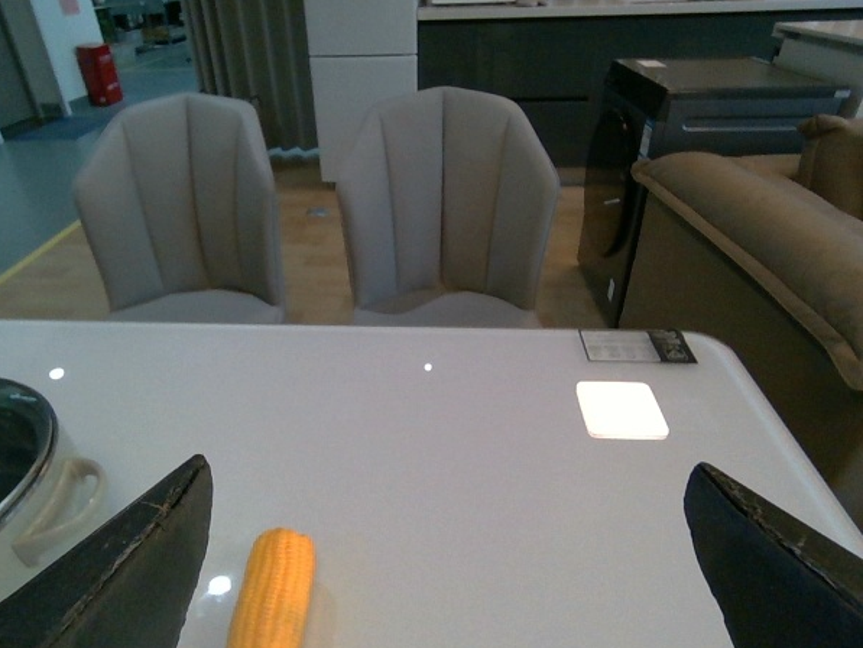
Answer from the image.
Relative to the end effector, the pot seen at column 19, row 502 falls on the left.
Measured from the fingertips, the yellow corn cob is 34 cm away.
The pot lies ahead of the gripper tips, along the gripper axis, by 19 cm.
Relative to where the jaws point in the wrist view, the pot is 19 cm down.
